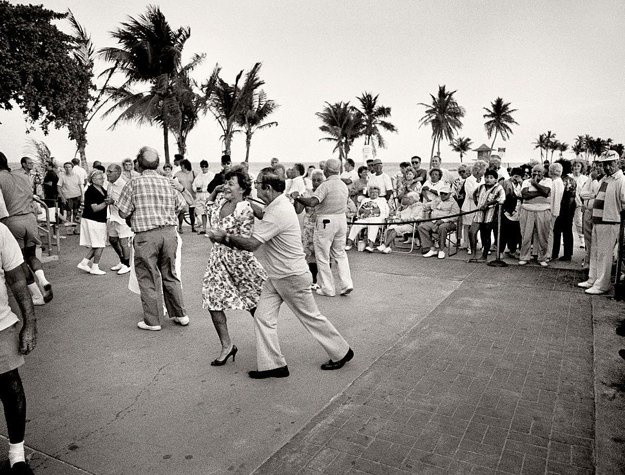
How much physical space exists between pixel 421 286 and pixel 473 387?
3853 millimetres

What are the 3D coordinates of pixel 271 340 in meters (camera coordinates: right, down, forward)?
(-0.37, 0.94, 4.44)

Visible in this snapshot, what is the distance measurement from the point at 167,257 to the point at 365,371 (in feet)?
8.90

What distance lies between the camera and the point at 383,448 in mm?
3305

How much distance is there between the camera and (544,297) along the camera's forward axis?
7.11m

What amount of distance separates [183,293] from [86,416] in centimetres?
373

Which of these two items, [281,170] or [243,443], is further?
[281,170]

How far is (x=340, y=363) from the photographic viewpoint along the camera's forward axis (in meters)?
4.65

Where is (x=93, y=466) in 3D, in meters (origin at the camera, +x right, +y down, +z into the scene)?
(-1.44, 1.51, 3.20)

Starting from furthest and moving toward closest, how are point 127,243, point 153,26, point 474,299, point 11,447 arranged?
point 153,26 > point 127,243 > point 474,299 > point 11,447

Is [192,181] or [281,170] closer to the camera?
[281,170]

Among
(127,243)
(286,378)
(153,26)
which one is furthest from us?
(153,26)

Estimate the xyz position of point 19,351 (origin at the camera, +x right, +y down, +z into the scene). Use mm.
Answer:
(-1835, 711, 3047)

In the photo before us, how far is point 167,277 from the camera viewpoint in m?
5.91

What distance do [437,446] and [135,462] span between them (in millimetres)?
2034

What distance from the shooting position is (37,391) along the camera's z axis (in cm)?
428

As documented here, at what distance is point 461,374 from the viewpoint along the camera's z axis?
14.7 feet

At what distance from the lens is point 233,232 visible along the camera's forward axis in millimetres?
4564

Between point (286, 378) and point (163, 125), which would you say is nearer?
point (286, 378)

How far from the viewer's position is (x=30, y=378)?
14.9ft

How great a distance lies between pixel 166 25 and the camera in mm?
26655

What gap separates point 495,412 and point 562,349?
5.81 ft

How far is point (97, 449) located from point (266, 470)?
4.05 ft
